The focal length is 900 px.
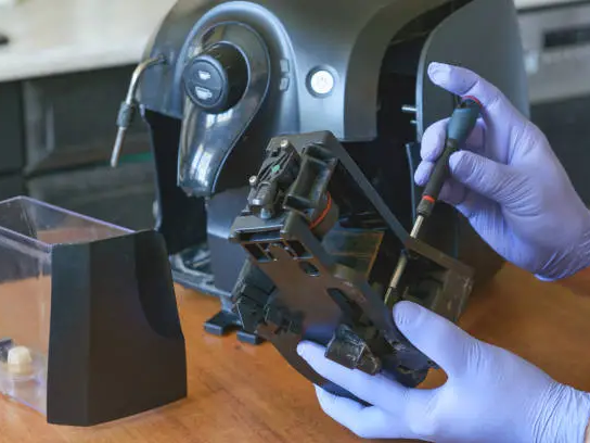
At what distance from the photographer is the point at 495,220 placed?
1076mm

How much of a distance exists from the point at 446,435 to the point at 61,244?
0.40 m

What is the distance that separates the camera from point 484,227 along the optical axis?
1085 millimetres

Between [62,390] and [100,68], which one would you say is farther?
[100,68]

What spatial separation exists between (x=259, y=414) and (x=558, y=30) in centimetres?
157

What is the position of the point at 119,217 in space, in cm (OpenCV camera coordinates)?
(-35, -1, 179)

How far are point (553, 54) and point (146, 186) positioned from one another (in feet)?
3.42

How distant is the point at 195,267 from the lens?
1168 millimetres

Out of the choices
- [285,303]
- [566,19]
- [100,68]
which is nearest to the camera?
[285,303]

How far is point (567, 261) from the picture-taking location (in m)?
1.08

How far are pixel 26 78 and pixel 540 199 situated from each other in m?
0.98

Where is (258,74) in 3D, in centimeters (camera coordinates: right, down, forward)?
(-4, -16, 98)

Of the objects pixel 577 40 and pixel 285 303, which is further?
pixel 577 40

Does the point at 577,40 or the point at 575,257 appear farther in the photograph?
the point at 577,40

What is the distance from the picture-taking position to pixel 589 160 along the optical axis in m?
2.31

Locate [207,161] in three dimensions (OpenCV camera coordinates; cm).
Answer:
(-9, -7, 98)

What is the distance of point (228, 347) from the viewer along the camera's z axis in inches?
40.1

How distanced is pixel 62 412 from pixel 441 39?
558mm

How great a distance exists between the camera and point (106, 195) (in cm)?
177

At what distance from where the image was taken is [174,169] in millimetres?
1190

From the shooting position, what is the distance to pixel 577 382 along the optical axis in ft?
3.06

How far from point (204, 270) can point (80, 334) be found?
325mm

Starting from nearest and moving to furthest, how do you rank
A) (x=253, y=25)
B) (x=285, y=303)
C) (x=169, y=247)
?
(x=285, y=303)
(x=253, y=25)
(x=169, y=247)
